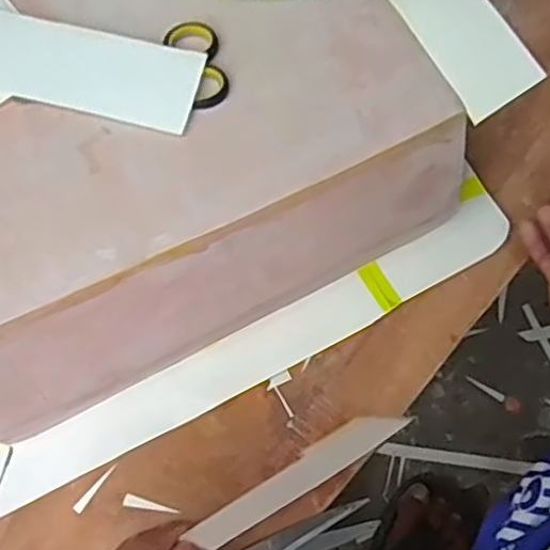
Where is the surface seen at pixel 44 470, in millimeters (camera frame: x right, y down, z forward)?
(-178, 150, 490)

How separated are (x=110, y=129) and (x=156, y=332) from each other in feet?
0.451

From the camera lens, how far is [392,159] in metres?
0.453

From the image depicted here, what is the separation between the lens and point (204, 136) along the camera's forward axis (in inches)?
17.58

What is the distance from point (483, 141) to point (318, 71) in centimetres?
20.4

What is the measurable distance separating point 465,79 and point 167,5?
21.1cm

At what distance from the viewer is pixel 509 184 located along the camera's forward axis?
587 millimetres

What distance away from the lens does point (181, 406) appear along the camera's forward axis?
1.679 feet

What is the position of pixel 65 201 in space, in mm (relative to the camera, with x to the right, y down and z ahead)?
(-134, -46, 428)

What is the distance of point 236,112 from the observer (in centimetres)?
45.4

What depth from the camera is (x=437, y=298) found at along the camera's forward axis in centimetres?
54.8

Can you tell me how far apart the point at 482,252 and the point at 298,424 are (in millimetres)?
210

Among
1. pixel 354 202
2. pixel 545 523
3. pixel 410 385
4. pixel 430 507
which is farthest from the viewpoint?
pixel 430 507

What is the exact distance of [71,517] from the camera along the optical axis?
0.476 meters

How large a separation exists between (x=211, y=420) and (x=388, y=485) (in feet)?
0.984

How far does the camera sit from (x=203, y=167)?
438mm

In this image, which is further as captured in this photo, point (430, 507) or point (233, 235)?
point (430, 507)

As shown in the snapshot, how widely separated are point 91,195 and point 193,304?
0.316 feet

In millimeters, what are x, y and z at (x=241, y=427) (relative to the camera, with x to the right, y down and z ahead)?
(-26, 120, 505)

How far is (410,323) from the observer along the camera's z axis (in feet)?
1.781

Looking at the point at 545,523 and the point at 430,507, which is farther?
the point at 430,507

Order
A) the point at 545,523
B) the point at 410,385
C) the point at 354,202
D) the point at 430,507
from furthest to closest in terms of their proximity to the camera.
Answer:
1. the point at 430,507
2. the point at 410,385
3. the point at 354,202
4. the point at 545,523
